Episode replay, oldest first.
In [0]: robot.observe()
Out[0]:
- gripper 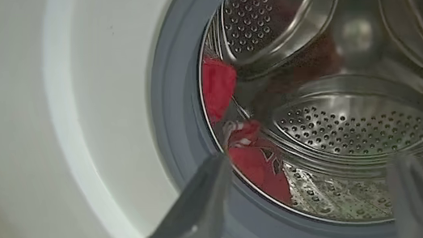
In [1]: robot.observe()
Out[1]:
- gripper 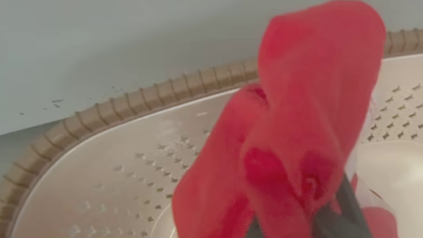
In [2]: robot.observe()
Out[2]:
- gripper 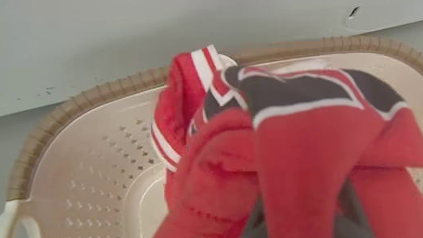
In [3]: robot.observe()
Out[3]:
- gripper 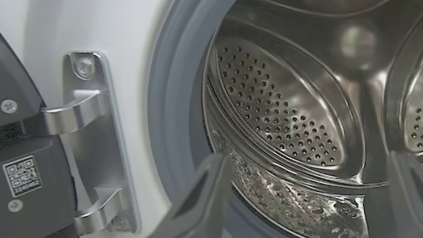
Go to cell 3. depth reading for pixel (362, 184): 69.3cm
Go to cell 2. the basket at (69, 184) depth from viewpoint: 29.9cm
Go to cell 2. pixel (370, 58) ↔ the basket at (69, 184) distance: 22.9cm
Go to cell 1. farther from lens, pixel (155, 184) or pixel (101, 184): pixel (155, 184)
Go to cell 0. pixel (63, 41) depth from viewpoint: 37.1cm
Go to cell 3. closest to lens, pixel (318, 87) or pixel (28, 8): pixel (28, 8)
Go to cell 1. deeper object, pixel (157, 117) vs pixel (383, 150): pixel (383, 150)
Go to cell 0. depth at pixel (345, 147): 74.3cm
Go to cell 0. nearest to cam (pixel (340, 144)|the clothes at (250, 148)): the clothes at (250, 148)
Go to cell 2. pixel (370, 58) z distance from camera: 28.7cm
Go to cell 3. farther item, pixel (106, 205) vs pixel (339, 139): pixel (339, 139)
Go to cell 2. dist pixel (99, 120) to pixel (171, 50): 9.5cm
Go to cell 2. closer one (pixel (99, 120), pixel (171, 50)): pixel (99, 120)
